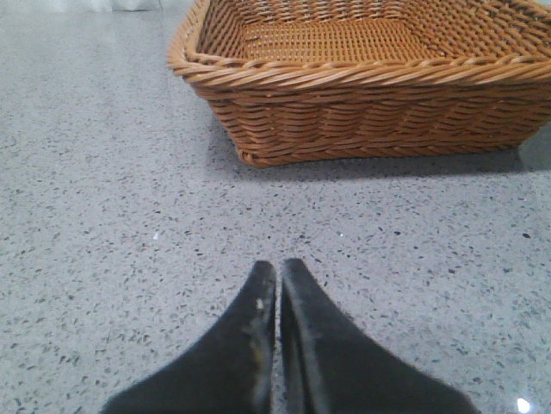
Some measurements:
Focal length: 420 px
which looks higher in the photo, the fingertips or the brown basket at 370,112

The brown basket at 370,112 is higher in the photo.

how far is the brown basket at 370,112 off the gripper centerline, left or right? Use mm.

Should be 48 mm to the right.

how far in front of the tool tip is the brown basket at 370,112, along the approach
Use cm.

10.9 cm forward.

